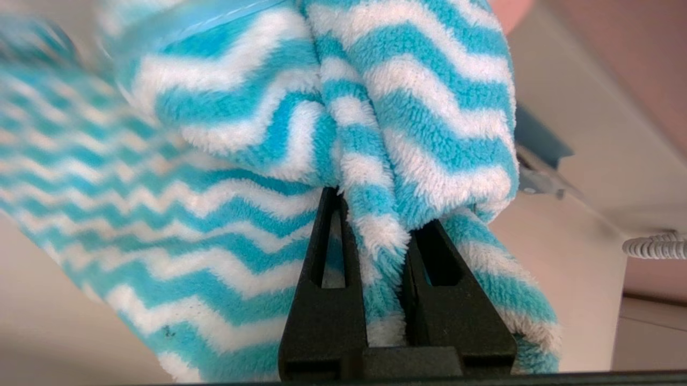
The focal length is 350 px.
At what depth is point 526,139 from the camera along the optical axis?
0.349 meters

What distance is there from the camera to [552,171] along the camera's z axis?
1.207ft

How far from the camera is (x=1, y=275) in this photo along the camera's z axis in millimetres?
254

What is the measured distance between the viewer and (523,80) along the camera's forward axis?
0.285 meters
